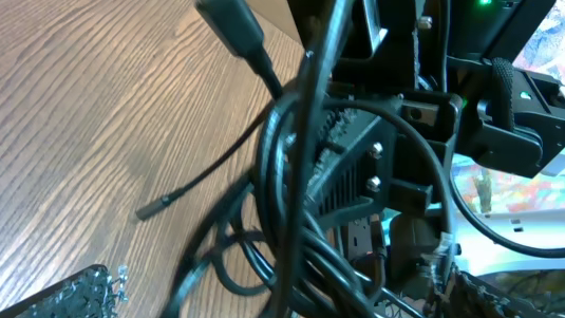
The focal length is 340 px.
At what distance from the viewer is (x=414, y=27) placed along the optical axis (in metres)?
0.159

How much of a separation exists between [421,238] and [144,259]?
300 millimetres

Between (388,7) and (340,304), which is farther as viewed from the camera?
(388,7)

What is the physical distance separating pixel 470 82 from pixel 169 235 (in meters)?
0.324

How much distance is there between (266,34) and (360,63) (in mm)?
618

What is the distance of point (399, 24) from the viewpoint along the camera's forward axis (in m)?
0.159

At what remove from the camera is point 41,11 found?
44.2 centimetres

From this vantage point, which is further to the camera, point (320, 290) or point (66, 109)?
point (66, 109)

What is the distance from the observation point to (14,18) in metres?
0.413

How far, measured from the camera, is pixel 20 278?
0.283m

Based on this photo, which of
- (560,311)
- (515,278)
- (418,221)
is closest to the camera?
(418,221)

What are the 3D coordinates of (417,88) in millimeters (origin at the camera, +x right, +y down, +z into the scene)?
(74, -39, 189)

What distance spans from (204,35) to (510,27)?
51.0cm

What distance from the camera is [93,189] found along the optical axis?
0.357m

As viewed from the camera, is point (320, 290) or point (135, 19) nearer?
point (320, 290)

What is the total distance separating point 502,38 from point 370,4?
127 millimetres

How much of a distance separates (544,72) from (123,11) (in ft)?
2.987

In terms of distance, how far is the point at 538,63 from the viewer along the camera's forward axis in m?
0.800

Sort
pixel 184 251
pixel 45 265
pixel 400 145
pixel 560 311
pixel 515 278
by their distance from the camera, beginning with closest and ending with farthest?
pixel 400 145 < pixel 45 265 < pixel 184 251 < pixel 560 311 < pixel 515 278

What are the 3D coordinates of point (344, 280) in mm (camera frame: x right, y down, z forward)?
(20, 39, 110)

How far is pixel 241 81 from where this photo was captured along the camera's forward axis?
1.991 ft

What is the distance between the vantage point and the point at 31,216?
0.311 meters

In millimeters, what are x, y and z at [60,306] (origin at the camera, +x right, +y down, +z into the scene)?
(-48, 32, 73)
